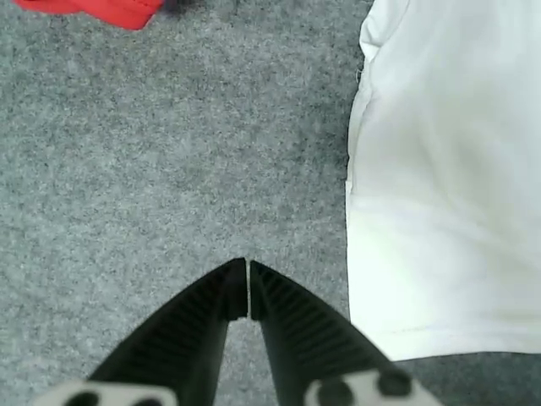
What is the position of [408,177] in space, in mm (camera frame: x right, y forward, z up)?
(78, 213, 15)

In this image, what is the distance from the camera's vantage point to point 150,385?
78mm

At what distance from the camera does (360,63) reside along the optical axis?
0.673 feet

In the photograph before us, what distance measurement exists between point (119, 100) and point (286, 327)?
0.571 feet

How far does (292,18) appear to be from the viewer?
0.669 ft

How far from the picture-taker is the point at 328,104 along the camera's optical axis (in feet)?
0.69

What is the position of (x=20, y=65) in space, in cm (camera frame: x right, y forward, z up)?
(-14.3, 21.9, 7.9)

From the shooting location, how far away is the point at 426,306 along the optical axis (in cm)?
22.5

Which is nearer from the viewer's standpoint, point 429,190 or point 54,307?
point 429,190

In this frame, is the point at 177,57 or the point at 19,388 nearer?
the point at 177,57

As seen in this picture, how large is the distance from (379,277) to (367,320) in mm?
27

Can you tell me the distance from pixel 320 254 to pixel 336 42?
0.12m

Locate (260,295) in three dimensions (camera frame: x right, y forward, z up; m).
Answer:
(-0.003, 0.117, -0.028)

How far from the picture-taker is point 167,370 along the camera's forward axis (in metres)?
0.08

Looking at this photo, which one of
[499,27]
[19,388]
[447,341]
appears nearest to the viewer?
[499,27]

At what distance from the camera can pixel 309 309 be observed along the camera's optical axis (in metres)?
0.10

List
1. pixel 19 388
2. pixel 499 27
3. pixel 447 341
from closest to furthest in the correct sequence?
1. pixel 499 27
2. pixel 447 341
3. pixel 19 388

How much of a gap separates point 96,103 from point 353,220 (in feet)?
0.53

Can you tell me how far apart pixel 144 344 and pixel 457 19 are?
0.21 m

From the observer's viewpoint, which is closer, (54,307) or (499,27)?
(499,27)

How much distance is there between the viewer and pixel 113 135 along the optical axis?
8.72 inches

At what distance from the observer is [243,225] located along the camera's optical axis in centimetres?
22.4

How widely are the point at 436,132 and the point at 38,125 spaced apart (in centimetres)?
22.6
